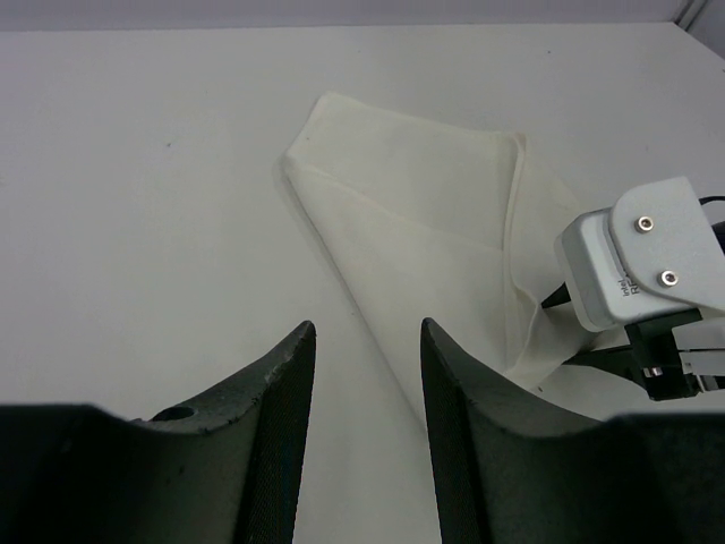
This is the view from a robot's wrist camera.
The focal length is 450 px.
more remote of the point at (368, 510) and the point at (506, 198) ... the point at (506, 198)
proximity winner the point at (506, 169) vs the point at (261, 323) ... the point at (261, 323)
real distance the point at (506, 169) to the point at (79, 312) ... 366 mm
